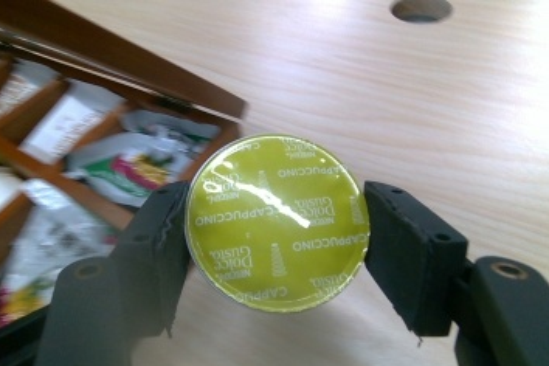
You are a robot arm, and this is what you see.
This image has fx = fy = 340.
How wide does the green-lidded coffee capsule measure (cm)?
Roughly 4.5 centimetres.
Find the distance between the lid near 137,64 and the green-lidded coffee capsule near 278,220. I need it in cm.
Roughly 7.2 centimetres.
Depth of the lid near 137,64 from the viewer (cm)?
Roughly 11.2 centimetres.
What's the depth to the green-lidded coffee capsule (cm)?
Roughly 8.3 centimetres.
